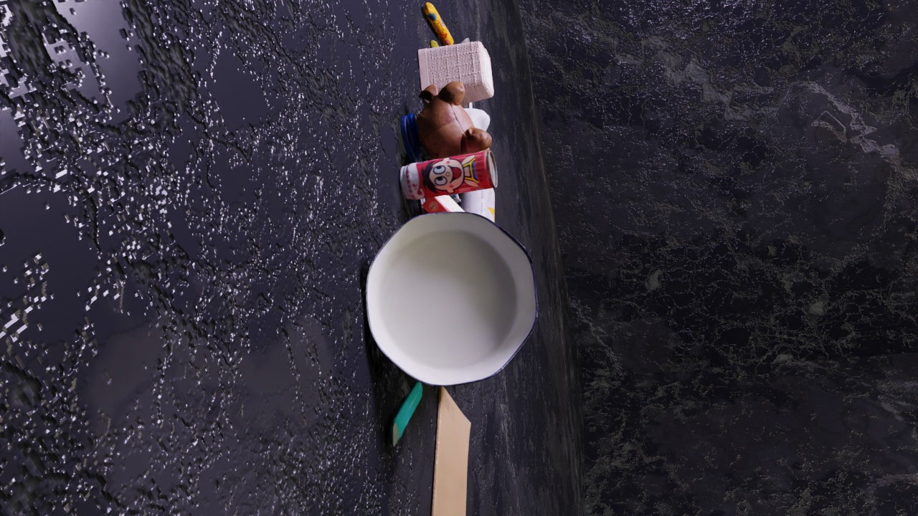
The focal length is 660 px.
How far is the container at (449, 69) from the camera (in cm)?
114.2
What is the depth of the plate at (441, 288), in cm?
78.3
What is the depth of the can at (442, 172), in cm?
94.4
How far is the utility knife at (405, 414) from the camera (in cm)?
83.3
